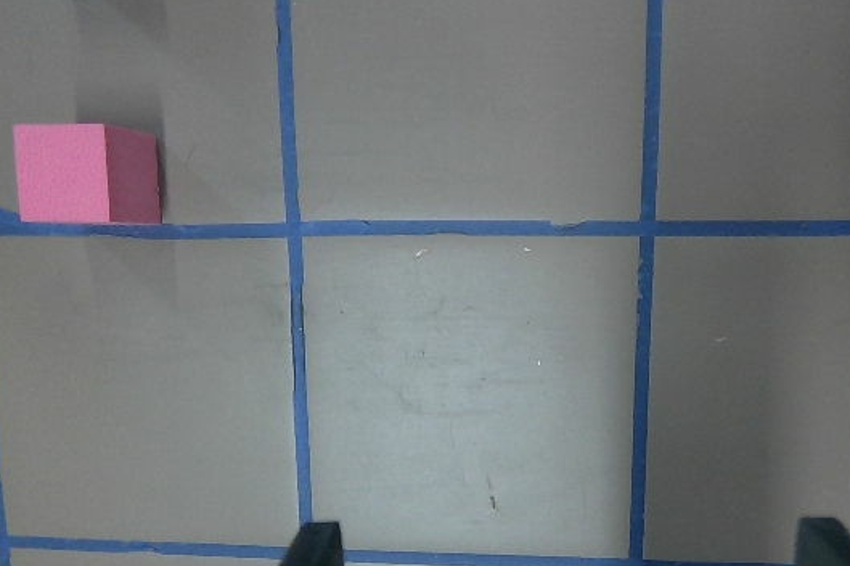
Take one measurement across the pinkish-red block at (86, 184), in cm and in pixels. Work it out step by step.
Physical size ≈ 5.9 cm
Edges: (86, 124), (86, 222)
Size in the image = 222 - 124 = 98 px
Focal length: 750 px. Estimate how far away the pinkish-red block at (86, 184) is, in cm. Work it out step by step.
Depth = focal length · physical size / size in the image = 750 · 5.9 / 98 = 45.2 cm
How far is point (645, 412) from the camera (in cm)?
51.9
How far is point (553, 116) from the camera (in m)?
0.491
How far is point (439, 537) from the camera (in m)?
0.547
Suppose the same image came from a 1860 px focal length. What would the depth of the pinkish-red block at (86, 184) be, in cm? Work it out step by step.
Depth = focal length · physical size / size in the image = 1860 · 5.9 / 98 = 112.0 cm
